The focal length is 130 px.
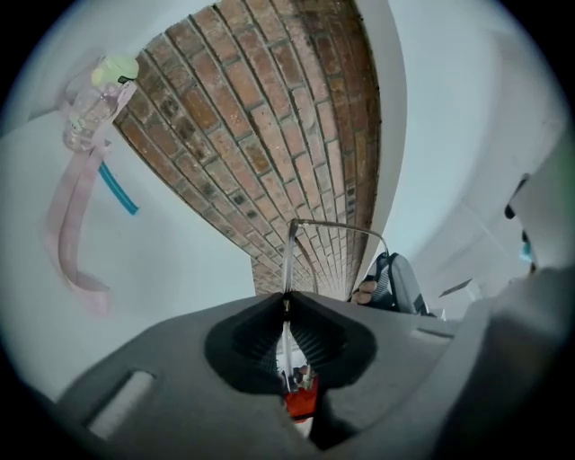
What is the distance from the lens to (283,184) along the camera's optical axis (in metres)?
0.441

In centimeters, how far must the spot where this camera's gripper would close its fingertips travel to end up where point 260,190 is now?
37.6

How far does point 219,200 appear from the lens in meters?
0.405

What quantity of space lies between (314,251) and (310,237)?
16.0 centimetres

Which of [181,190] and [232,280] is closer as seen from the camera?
[181,190]

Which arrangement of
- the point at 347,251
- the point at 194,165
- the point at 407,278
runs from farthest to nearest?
the point at 347,251, the point at 194,165, the point at 407,278

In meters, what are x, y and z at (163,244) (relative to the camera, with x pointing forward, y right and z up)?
(0.258, -0.298, -0.041)

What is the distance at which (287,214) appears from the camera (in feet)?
1.777

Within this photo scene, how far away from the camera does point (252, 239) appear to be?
58.3cm

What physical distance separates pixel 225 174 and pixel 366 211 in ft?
2.377

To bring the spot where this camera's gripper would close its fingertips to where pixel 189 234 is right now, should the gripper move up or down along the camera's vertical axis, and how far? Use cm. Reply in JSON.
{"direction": "up", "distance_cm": 3.6}

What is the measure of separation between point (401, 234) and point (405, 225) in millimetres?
102

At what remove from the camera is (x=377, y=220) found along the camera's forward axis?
2.214 ft

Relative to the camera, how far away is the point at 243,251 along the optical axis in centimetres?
62.0

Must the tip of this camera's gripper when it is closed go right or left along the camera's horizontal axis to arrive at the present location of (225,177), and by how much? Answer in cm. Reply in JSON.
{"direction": "left", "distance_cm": 19.0}

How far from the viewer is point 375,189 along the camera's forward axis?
0.588 m

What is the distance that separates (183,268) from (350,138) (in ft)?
2.084

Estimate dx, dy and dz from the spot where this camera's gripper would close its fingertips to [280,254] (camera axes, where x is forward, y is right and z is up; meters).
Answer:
(0.634, -0.048, -0.095)

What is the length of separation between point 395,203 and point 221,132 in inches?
25.91

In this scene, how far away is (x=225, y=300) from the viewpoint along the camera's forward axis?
381 mm

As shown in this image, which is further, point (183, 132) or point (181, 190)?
point (181, 190)

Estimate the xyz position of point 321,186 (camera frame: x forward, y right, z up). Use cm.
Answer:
(49.6, 12.6, 15.9)

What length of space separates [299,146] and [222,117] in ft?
0.735

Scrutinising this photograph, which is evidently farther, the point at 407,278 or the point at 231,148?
the point at 231,148

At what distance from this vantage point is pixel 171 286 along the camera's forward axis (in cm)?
24.0

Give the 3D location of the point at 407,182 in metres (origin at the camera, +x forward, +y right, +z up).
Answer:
(0.389, 0.438, 0.166)

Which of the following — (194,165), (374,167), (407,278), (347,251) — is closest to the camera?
(407,278)
